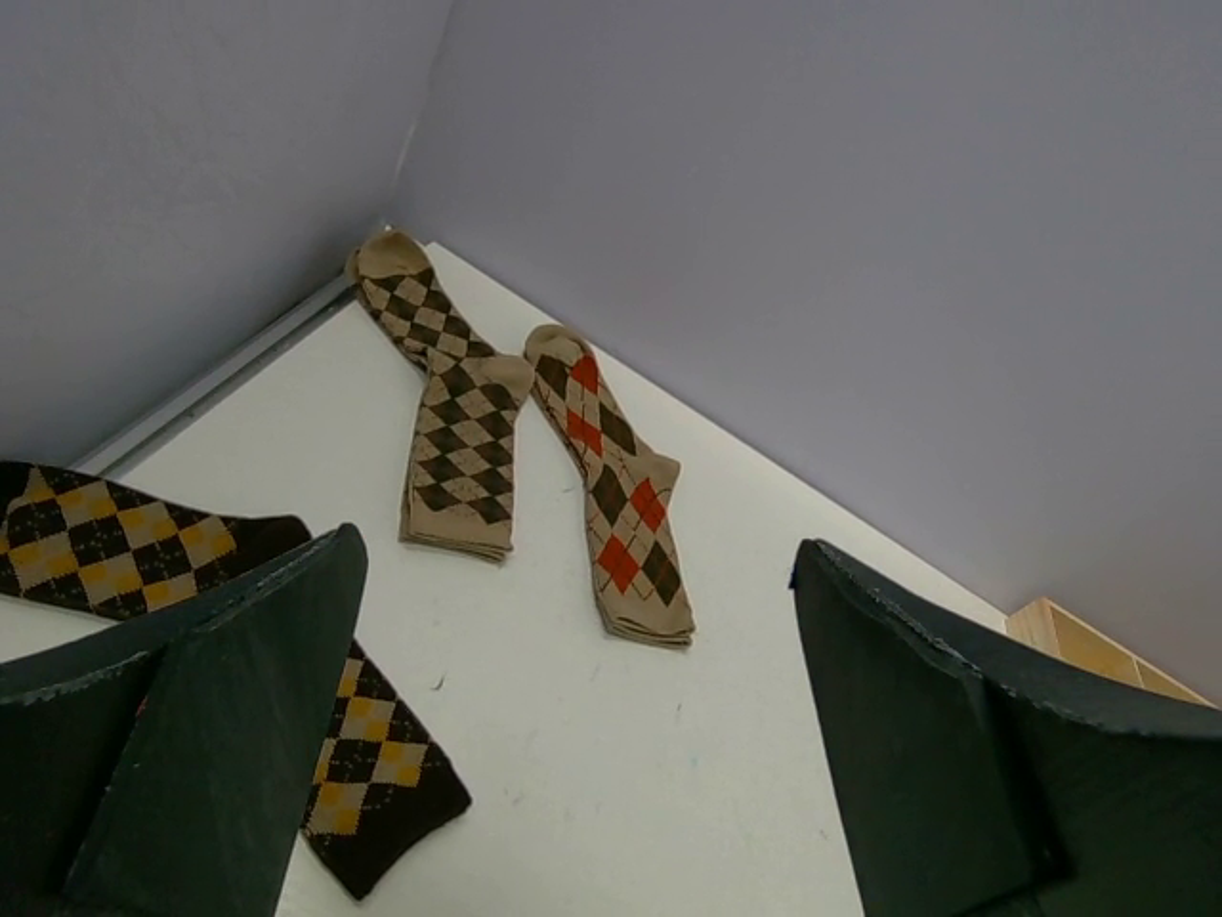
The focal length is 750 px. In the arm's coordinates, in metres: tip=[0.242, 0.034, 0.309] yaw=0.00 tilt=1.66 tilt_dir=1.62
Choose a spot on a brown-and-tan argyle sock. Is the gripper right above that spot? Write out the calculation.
Brown-and-tan argyle sock: at (455, 507)
Going straight down, the gripper lands at: (290, 915)
Error right in the image ≈ 0.033 m
Error up in the image ≈ 0.252 m
Image right, in the arm's axes = (cos(yaw), sin(yaw)) = (cos(0.00), sin(0.00)) = (1.000, 0.000)
Image up, in the arm's axes = (-sin(yaw), cos(yaw)) = (0.000, 1.000)
Move = error right × image right + error up × image up = 0.033 × (1.000, 0.000) + 0.252 × (0.000, 1.000) = (0.033, 0.252) m
Target = tip + move = (0.242, 0.034) + (0.033, 0.252) = (0.275, 0.286) m
Distance to move = √(0.033² + 0.252²) = 0.254 m
Lined up (within 0.02 m)? 0.254 ≥ 0.02, so no
